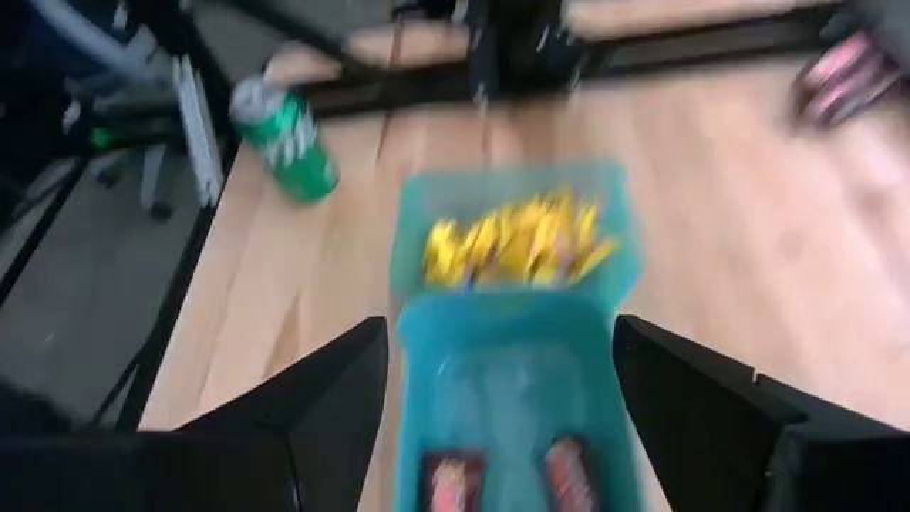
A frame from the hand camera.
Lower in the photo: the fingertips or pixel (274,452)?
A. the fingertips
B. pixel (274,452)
B
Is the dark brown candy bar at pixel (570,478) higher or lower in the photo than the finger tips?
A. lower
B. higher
A
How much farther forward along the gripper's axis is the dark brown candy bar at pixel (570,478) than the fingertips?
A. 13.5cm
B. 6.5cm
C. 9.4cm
A
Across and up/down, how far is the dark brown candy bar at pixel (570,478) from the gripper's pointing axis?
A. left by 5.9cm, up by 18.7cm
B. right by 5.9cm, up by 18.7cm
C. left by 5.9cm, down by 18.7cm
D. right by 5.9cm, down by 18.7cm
D
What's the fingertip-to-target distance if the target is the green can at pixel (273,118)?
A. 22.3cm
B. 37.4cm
B
